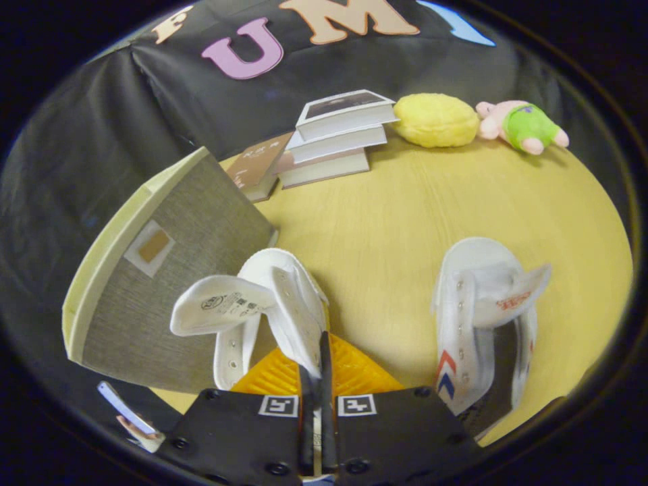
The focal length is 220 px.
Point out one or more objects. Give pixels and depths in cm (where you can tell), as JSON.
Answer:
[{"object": "yellow plush", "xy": [435, 121], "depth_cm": 27.2}, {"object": "white high-top shoe", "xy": [269, 298]}, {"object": "wooden table", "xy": [394, 223], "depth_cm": 26.1}, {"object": "phone", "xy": [127, 415]}, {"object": "storage box", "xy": [142, 310], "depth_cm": 12.0}, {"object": "brown book", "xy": [256, 169], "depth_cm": 41.8}]

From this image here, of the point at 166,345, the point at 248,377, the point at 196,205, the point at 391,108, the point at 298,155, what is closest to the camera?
the point at 248,377

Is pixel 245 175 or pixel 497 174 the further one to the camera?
pixel 245 175

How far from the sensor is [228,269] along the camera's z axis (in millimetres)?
226

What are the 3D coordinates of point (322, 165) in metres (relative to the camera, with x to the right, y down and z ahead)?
(-0.001, -0.148, 0.350)

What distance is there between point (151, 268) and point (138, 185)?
0.87 m

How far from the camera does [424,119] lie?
0.28m

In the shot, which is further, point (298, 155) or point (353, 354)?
point (298, 155)

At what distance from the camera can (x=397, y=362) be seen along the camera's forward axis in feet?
0.51

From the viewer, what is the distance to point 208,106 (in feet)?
2.21

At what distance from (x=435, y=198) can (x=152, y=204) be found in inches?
12.41

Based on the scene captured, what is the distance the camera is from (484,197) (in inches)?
9.22

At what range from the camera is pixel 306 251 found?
0.903 feet

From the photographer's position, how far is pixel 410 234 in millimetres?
242

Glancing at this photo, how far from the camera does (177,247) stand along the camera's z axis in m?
0.17

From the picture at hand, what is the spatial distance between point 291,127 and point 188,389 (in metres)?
0.92

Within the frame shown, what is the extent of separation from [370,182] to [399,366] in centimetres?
28.9

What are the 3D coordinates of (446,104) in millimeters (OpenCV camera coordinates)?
(205, -267, 254)
